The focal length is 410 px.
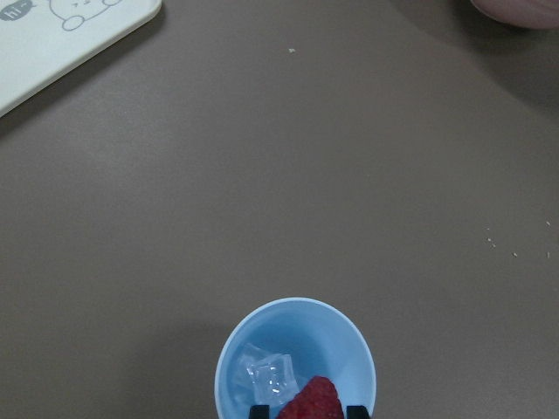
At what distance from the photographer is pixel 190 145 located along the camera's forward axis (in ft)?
1.03

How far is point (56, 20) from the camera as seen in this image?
12.87 inches

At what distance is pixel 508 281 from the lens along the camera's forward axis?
1.062 ft

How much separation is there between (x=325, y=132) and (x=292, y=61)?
75mm

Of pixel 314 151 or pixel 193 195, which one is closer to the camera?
pixel 193 195

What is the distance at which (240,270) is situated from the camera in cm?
28.7

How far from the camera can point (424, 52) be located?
39.4cm

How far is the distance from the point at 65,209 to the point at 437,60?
353 millimetres

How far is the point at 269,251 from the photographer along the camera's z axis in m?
0.30

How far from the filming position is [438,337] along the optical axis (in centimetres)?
29.6

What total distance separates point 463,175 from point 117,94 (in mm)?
294

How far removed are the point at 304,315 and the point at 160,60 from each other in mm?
241

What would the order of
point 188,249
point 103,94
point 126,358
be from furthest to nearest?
point 103,94 → point 188,249 → point 126,358

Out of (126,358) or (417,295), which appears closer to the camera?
(126,358)

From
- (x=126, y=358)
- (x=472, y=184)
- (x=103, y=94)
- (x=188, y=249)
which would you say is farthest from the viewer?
(x=472, y=184)

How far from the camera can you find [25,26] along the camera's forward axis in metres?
0.32

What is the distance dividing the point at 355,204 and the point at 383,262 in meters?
0.05

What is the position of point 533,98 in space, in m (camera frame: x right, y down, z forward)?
(0.251, -0.113, 0.401)

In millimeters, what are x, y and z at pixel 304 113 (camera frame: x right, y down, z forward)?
(21, -83, 343)

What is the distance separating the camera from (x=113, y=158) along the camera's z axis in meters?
0.30

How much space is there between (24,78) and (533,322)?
1.415 feet

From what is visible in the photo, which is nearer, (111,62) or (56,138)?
(56,138)

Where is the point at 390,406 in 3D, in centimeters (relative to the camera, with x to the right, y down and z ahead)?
(7.5, 13.1, 27.3)
